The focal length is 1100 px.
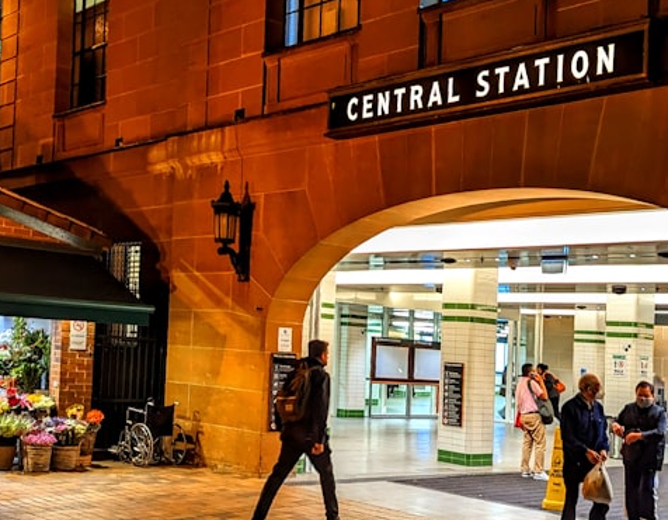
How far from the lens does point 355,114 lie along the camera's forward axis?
1191 centimetres

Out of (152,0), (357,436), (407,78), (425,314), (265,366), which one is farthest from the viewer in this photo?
(425,314)

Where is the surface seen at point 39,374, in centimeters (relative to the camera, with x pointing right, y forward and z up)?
(-444, 1671, -173)

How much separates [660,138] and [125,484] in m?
7.20

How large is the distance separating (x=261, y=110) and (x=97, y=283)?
3.41m

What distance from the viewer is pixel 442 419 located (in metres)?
17.5

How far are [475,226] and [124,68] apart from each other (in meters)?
5.79

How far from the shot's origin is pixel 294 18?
13908 millimetres

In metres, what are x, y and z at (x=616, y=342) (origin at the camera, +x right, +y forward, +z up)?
(5.88, 22.70, -1.70)

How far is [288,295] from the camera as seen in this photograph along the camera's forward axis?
44.1 ft

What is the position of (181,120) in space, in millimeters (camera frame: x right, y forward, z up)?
(-2076, 14986, 1907)

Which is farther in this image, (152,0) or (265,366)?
(152,0)

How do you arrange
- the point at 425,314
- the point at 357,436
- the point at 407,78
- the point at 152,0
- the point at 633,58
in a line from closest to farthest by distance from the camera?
the point at 633,58, the point at 407,78, the point at 152,0, the point at 357,436, the point at 425,314

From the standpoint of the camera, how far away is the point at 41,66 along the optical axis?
18.5 meters

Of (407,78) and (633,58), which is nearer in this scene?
(633,58)

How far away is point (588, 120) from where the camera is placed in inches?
385

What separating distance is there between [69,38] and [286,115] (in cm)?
686

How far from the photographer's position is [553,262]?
16005 mm

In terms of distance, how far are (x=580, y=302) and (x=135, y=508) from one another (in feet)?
51.7

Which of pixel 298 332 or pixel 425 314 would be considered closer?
pixel 298 332

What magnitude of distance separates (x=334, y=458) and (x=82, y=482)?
4905 millimetres

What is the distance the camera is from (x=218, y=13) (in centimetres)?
1450

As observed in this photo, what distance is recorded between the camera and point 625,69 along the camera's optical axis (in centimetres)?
928
